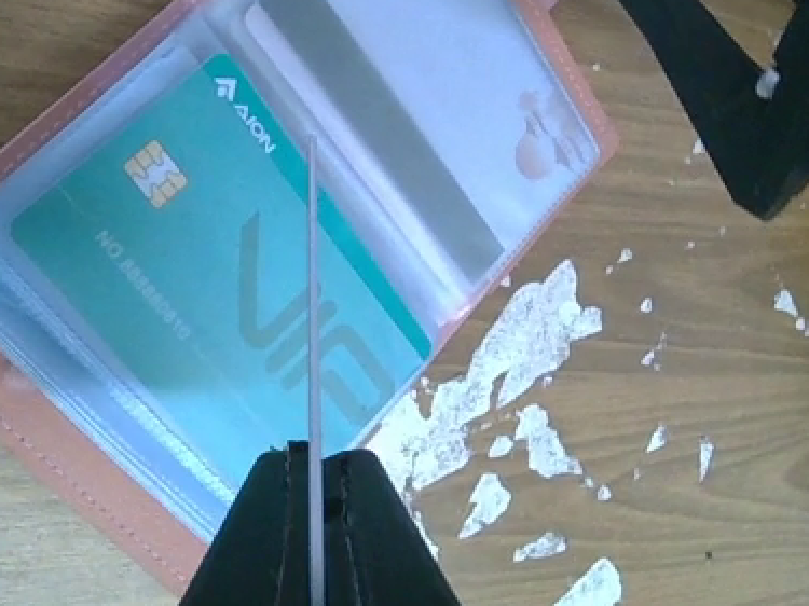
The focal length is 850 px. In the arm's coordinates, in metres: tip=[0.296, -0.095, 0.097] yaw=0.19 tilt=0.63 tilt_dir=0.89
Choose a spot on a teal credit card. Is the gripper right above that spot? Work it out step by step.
Teal credit card: pixel (171, 240)
Spot straight below the gripper: (119, 358)
Gap right in the image ≈ 0.011 m
Gap up in the image ≈ 0.023 m
Image right, in the arm's axes = (cos(yaw), sin(yaw)) = (cos(0.19), sin(0.19)) = (0.982, 0.189)
Image up, in the arm's axes = (-sin(yaw), cos(yaw)) = (-0.189, 0.982)
Move = gap right * image right + gap up * image up = 0.011 * (0.982, 0.189) + 0.023 * (-0.189, 0.982) = (0.006, 0.025) m
Goal = tip + move = (0.296, -0.095) + (0.006, 0.025) = (0.302, -0.070) m
Length of the move = sqrt(0.006^2 + 0.025^2) = 0.026 m
Lined up (within 0.02 m)? 0.026 >= 0.02, so no
